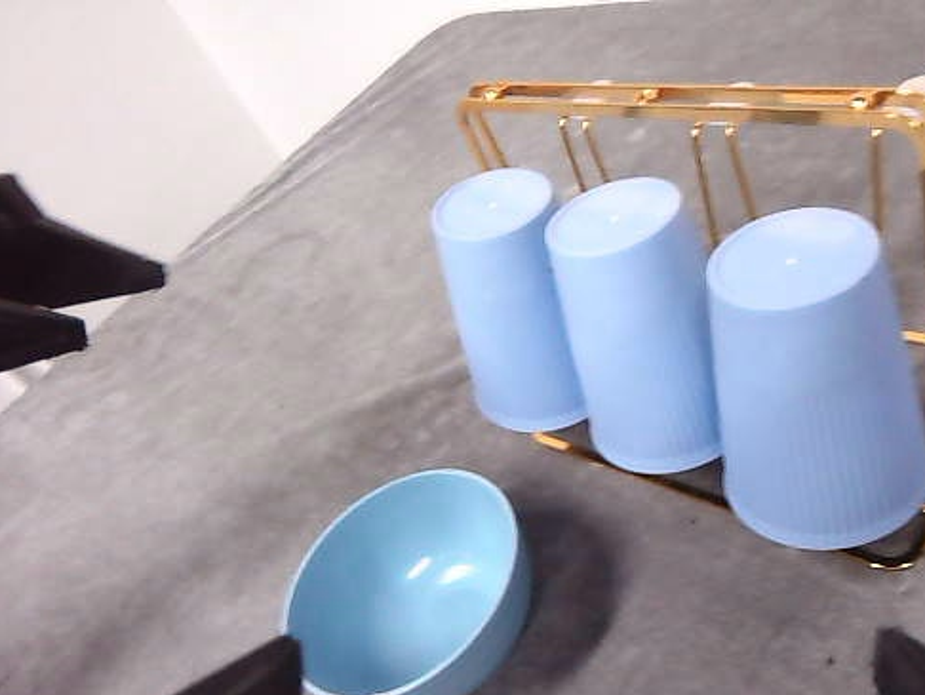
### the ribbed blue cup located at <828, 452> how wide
Around 2.6 inches across.

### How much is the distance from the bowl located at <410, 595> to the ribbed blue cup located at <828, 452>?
About 9.2 inches.

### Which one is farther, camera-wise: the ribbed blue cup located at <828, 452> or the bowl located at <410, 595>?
The more distant is the bowl.

